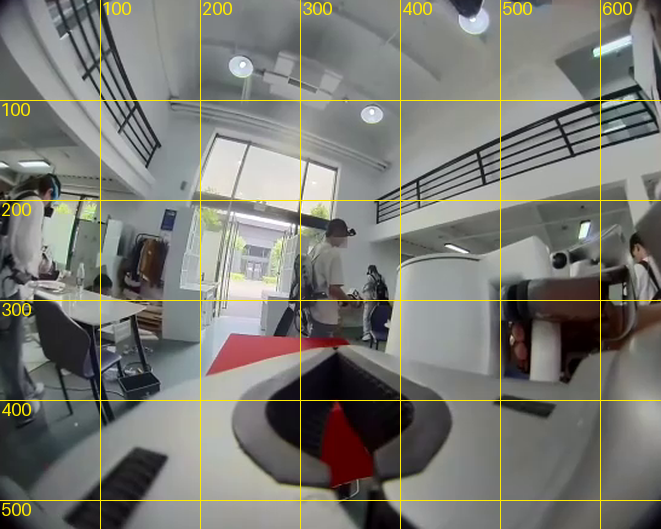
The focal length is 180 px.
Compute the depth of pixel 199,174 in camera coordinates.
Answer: roughly 3.32 m
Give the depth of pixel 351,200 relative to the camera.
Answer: roughly 4.95 m
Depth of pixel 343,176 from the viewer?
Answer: roughly 4.86 m
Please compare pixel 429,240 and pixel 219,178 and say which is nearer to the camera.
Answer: pixel 219,178
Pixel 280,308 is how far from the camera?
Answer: roughly 3.10 m
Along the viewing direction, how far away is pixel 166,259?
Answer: roughly 2.81 m
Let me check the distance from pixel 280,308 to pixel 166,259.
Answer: roughly 2.44 m
